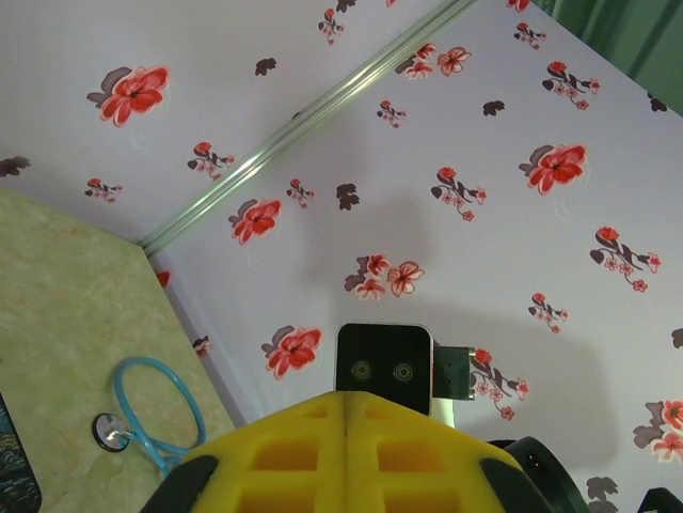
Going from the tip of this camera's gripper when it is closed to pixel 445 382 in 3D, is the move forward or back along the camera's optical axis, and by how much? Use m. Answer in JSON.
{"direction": "forward", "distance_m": 0.080}

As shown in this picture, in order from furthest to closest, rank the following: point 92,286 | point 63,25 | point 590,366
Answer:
1. point 590,366
2. point 92,286
3. point 63,25

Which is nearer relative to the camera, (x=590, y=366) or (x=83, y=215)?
(x=590, y=366)

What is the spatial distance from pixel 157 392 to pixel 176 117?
17.28 inches

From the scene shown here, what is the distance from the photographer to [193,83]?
671 mm

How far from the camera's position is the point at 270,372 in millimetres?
772

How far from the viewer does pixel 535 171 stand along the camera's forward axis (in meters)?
0.76

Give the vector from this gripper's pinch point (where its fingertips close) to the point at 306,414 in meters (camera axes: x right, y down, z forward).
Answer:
(-0.008, 0.000, -0.017)

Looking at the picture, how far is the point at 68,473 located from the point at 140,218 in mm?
538

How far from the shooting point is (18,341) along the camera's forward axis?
429 mm

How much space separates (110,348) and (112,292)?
124 millimetres

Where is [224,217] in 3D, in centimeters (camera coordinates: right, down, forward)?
(-24.6, -8.1, 88.1)

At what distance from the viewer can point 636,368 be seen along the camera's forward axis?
640 millimetres

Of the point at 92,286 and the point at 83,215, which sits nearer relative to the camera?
the point at 92,286

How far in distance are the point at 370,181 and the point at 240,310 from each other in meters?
0.36

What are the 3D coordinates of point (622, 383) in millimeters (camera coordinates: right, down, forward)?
(433, 195, 639)

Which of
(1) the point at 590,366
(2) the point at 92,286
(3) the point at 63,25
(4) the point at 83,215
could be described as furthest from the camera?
(4) the point at 83,215

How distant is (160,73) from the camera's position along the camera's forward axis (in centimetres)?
62.3

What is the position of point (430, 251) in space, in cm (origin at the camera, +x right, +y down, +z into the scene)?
(16.2, -0.8, 76.3)

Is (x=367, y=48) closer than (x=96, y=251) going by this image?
No

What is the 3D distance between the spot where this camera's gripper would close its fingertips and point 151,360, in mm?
584

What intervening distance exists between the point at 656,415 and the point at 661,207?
333 millimetres

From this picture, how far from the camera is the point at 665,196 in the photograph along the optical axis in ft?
2.29

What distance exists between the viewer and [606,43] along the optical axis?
3.318 ft

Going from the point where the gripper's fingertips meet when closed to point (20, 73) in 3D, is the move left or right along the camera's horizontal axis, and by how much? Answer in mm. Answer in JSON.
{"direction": "left", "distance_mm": 397}

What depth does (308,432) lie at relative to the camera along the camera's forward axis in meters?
0.07

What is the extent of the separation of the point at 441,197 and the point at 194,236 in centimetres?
51.1
